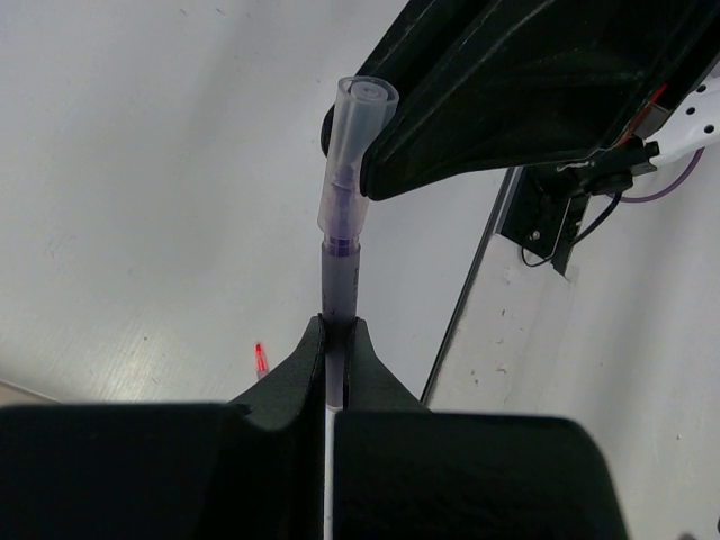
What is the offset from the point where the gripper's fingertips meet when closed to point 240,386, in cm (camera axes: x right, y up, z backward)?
(-10.9, -9.3, -27.7)

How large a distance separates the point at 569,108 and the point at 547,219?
1.478 ft

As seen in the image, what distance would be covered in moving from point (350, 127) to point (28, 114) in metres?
0.442

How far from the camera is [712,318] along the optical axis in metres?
0.623

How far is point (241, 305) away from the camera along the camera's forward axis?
435 millimetres

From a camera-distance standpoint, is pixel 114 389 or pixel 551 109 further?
pixel 114 389

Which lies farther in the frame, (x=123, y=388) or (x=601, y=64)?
(x=123, y=388)

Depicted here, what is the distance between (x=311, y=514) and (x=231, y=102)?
45.3cm

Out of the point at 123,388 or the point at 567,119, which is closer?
the point at 567,119

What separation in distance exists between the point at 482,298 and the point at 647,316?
0.869 feet

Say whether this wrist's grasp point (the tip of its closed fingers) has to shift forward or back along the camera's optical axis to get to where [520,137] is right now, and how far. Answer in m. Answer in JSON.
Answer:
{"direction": "back", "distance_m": 0.029}

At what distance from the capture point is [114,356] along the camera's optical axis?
0.398 metres

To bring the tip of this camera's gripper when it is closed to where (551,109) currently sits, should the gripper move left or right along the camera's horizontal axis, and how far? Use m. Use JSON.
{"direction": "right", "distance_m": 0.059}

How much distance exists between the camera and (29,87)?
400 millimetres

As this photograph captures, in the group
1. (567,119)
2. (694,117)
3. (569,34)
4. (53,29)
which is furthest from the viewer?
(53,29)

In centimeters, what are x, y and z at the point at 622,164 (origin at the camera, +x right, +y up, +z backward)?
(25.2, 10.3, -41.7)

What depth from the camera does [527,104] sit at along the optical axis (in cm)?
11.3

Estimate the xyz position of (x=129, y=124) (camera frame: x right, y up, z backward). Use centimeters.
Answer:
(-22.1, 14.4, -42.2)

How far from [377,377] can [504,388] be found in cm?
45.9

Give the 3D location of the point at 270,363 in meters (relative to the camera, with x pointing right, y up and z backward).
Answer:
(-0.087, -0.090, -0.437)

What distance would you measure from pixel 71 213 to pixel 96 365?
5.53 inches

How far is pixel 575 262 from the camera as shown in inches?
22.30

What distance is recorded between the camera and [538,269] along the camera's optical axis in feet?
1.758

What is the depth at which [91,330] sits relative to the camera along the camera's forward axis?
39.5cm

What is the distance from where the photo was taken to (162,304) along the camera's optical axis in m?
0.414

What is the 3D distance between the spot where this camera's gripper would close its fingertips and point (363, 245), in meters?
0.332

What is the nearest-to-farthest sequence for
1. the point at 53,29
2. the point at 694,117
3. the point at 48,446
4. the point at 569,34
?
1. the point at 48,446
2. the point at 569,34
3. the point at 694,117
4. the point at 53,29
